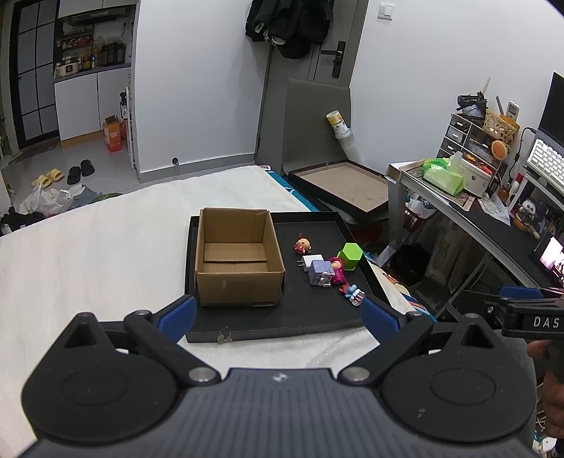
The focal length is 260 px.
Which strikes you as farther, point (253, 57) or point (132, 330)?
point (253, 57)

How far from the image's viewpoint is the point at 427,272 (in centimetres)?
84.7

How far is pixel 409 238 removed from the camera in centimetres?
102.7

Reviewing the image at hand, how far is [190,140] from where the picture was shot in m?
1.647

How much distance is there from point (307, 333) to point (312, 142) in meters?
0.861

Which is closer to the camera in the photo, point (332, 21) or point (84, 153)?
point (332, 21)

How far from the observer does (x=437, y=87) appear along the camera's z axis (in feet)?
2.482

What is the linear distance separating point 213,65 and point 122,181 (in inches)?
39.23

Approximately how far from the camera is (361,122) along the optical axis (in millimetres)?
1126

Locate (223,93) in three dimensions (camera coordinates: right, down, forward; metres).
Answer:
(-0.376, -0.952, 1.552)

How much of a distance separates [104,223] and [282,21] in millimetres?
1307

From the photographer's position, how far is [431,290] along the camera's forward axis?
107.0cm

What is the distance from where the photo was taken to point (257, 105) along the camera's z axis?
1.746 meters

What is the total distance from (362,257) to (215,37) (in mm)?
1552

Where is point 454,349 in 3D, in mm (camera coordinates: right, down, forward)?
(53, 35, 60)

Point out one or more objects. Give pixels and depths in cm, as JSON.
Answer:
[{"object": "upright green hexagonal container", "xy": [350, 255], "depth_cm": 57.4}, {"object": "shallow black tray", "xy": [317, 317], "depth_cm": 49.3}, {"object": "open cardboard box", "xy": [240, 282], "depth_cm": 42.9}, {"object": "blue-and-red charm", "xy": [353, 293], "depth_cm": 53.1}, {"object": "red bow", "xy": [302, 244], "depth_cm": 61.8}, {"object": "white plug adapter", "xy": [307, 260], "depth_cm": 58.4}]

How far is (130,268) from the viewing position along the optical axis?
0.512 metres

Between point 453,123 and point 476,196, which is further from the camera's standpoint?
point 453,123
